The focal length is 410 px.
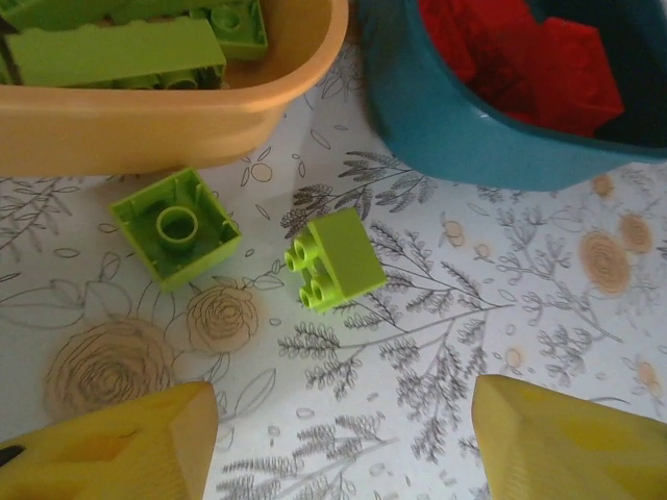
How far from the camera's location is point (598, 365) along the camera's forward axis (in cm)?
21.6

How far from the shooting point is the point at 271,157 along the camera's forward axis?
7.19 inches

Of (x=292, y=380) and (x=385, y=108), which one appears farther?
(x=385, y=108)

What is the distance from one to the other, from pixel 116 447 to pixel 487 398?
7.3cm

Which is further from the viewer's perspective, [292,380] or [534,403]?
[292,380]

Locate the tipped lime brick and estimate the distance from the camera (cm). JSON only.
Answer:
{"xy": [336, 260], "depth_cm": 14.5}

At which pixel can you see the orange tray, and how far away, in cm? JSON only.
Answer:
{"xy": [156, 130], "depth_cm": 11.7}

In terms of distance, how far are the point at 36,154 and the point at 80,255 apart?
0.127 feet

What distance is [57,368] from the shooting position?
0.435ft

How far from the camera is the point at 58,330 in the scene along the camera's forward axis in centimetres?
13.6

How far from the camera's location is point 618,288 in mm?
238

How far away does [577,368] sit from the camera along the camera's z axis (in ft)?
0.69

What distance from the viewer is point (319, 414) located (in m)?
0.16

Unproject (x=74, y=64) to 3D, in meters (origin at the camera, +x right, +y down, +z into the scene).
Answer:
(-0.083, -0.059, 0.127)

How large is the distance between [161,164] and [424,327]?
12.9cm

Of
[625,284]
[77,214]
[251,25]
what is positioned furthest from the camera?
[625,284]

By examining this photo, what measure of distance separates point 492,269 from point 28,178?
205mm

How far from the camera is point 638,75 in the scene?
0.22m

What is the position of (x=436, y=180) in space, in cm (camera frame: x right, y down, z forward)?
(5.2, -3.7, 21.2)

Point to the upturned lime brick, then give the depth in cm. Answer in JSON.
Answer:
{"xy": [175, 226], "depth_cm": 14.5}
